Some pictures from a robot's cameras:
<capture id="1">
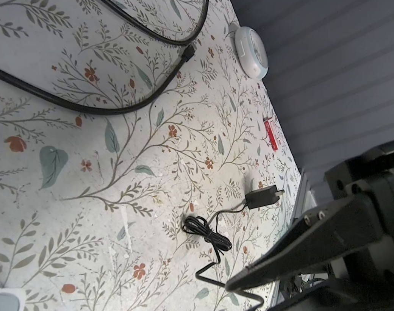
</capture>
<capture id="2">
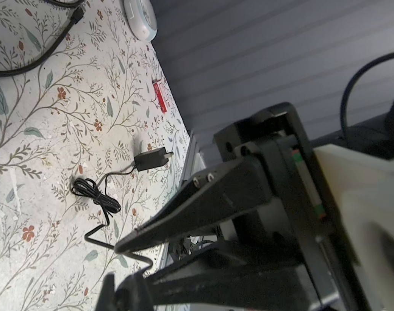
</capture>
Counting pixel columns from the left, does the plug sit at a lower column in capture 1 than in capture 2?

no

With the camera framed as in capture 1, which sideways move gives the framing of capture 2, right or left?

right

